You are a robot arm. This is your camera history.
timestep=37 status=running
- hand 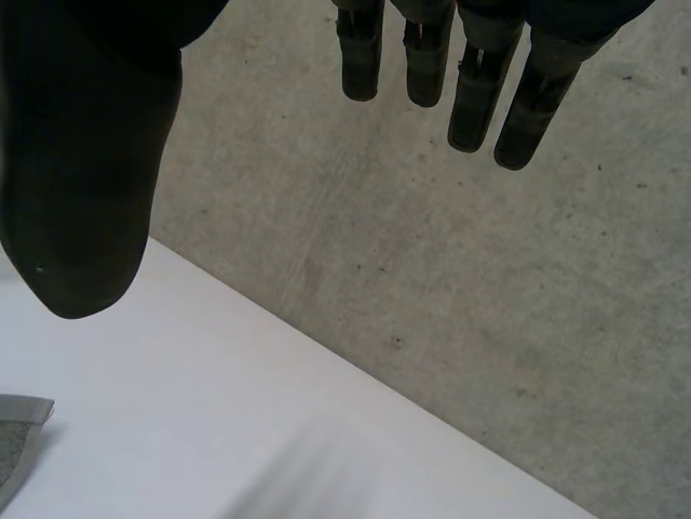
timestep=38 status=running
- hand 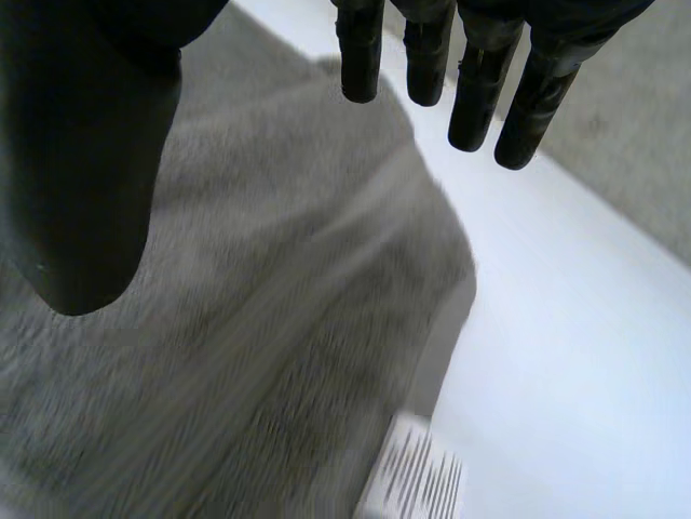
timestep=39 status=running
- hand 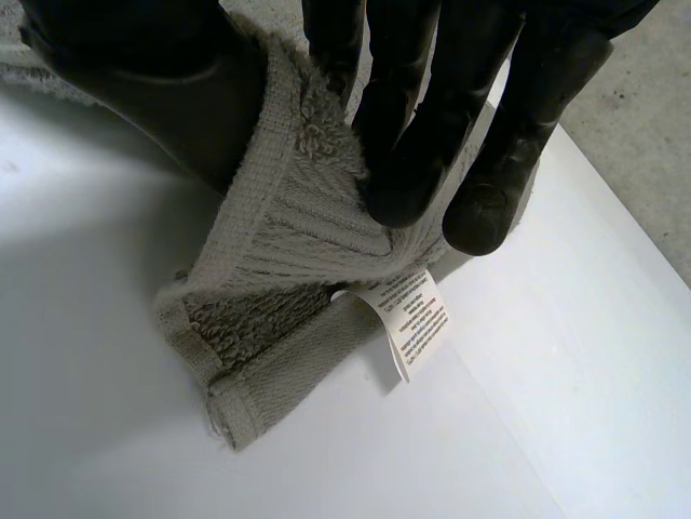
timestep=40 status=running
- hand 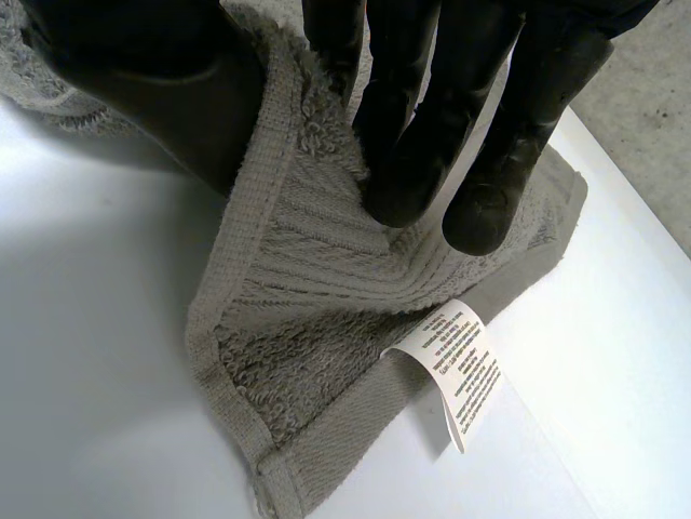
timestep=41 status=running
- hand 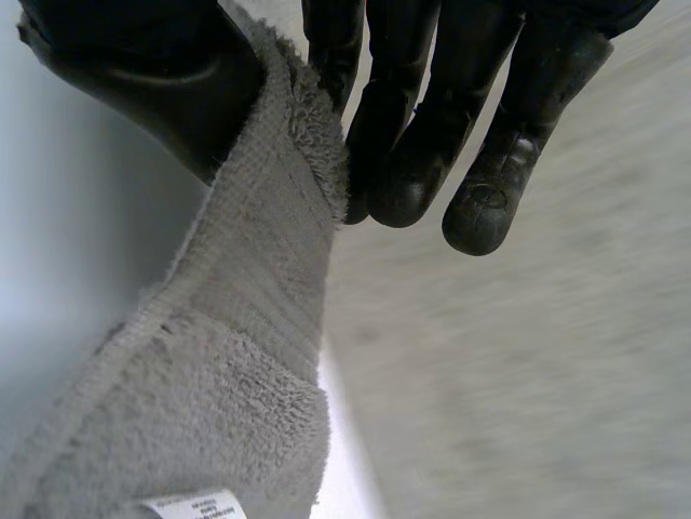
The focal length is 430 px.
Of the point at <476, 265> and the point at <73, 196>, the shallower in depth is the point at <73, 196>.
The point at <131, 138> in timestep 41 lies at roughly 44.1 cm from the camera.
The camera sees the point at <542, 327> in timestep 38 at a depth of 30.3 cm.
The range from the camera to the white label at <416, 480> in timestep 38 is 17.9 cm.
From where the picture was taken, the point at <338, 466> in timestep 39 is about 12.8 cm away.
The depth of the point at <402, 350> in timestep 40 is 14.7 cm.
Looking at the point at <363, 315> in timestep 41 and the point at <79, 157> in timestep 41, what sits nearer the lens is the point at <79, 157> in timestep 41.
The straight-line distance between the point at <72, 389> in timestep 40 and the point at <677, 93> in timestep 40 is 70.1 cm.
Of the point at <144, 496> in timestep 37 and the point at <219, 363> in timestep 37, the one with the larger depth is the point at <219, 363> in timestep 37.
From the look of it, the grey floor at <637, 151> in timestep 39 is 56.8 cm from the camera.
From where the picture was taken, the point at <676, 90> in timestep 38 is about 53.8 cm away.
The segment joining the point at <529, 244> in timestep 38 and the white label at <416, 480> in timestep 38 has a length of 27.5 cm.
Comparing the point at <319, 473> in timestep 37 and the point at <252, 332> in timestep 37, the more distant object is the point at <252, 332> in timestep 37.
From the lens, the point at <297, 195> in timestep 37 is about 73.2 cm away.
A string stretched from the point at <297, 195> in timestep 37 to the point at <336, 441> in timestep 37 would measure 40.1 cm.
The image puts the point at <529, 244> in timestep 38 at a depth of 39.1 cm.
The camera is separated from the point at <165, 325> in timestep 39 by 11.7 cm.
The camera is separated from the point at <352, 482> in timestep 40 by 12.1 cm.
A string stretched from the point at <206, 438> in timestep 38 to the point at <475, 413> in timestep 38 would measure 13.6 cm.
